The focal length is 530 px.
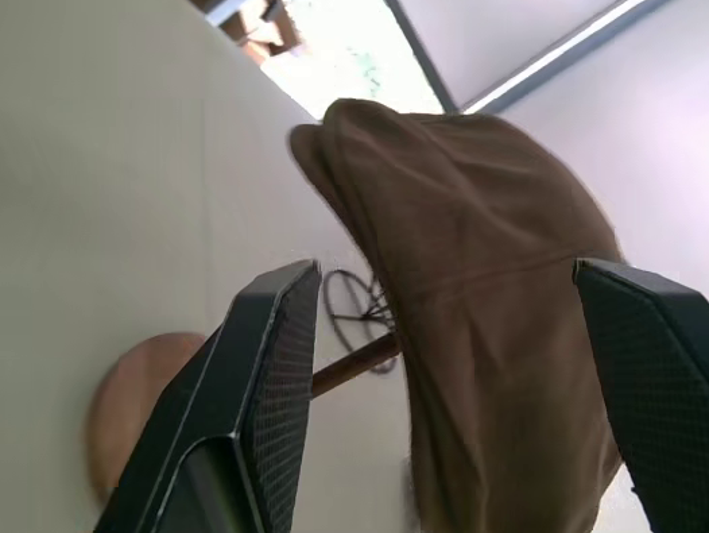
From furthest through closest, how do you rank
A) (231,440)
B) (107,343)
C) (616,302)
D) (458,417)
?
(107,343) → (458,417) → (616,302) → (231,440)

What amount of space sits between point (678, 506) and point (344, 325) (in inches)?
17.84

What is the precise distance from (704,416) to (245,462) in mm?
55

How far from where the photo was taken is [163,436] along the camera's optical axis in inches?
2.42

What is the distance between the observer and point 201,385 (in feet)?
0.22

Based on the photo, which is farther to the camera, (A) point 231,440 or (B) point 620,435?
(B) point 620,435

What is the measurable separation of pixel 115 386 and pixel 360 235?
197 mm

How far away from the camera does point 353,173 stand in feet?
0.51

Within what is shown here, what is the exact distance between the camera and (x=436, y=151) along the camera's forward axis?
178 millimetres

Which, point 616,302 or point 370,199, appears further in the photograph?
point 370,199

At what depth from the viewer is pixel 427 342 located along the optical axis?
5.18 inches

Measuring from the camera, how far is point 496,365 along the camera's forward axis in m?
0.14

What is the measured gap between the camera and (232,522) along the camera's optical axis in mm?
65

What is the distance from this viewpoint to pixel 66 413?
261mm

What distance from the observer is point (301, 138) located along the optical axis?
0.541 ft

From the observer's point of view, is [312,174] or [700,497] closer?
[700,497]

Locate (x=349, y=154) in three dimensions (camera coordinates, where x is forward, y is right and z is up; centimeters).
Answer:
(15.6, -0.1, 3.3)

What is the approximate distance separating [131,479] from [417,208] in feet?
0.37

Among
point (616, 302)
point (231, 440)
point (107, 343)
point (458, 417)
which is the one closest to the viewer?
point (231, 440)

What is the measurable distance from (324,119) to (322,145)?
1.3 cm

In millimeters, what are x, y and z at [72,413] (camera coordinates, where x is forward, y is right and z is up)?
(263, -137, -72)

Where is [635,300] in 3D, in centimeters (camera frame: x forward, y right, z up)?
(7.9, 4.2, -0.5)

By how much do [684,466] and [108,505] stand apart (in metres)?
0.07
